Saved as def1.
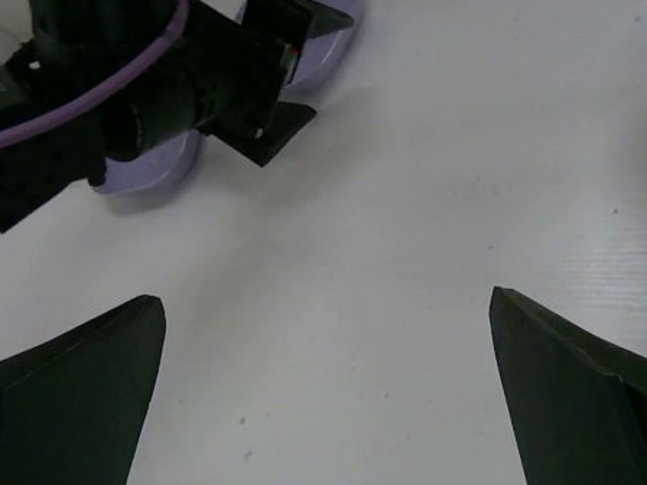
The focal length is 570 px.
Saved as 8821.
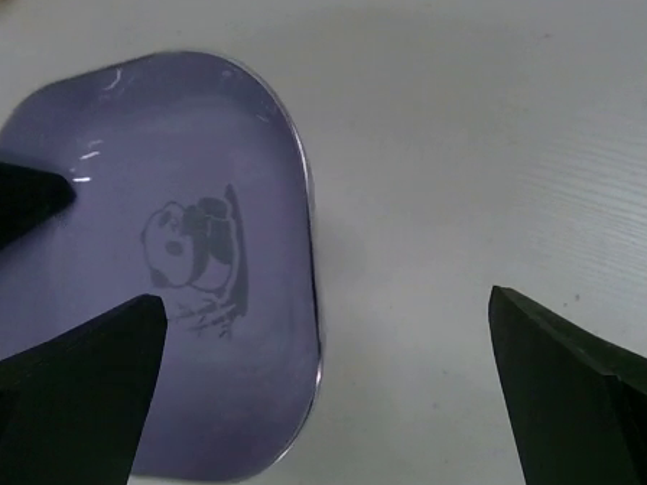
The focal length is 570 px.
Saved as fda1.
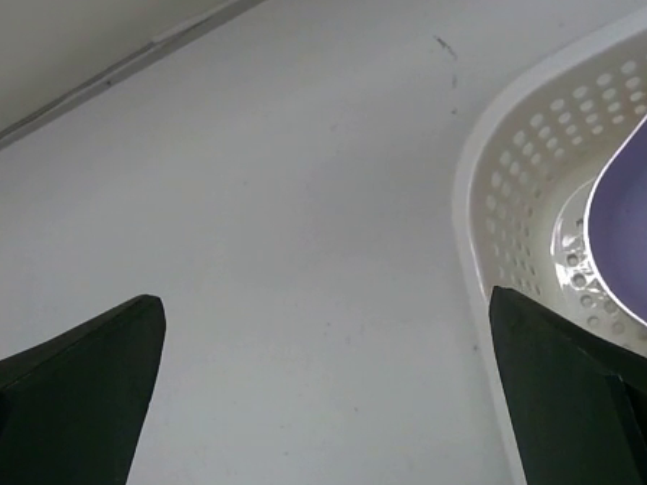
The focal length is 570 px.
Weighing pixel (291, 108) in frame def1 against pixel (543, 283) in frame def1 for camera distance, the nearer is pixel (543, 283) in frame def1.
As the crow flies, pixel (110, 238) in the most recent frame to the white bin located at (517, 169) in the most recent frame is 0.379 m.
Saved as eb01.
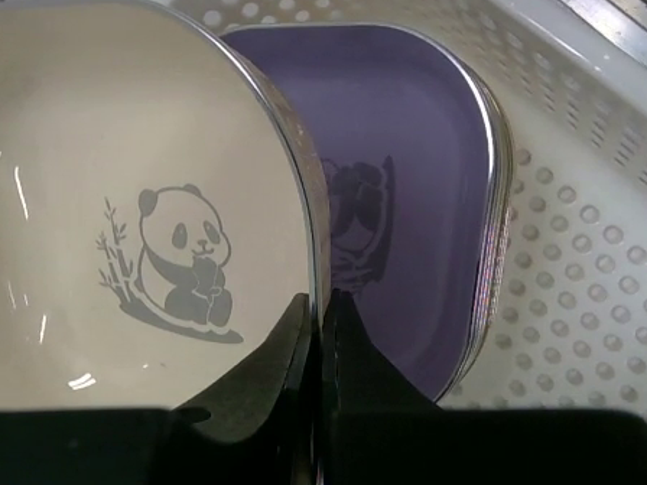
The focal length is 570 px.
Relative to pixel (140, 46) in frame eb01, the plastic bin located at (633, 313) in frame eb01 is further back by 0.064 m.
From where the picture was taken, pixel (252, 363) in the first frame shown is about 0.478 m away.
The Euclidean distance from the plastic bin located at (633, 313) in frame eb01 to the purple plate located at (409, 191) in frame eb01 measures 0.100 m.
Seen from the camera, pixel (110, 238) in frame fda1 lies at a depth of 0.524 m.
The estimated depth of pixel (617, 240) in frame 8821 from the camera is 0.269 m.
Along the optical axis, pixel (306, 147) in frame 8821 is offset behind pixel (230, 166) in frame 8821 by 0.127 m.
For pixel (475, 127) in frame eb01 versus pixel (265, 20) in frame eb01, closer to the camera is pixel (475, 127) in frame eb01.
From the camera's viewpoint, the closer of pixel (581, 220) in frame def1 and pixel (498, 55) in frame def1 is pixel (581, 220) in frame def1.
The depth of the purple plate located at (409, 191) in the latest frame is 0.217 m.
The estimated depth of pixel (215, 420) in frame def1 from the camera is 0.478 m.
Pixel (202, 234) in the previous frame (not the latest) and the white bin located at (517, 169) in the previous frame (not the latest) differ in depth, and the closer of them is the white bin located at (517, 169) in the previous frame (not the latest).
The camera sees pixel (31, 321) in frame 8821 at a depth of 0.237 m.
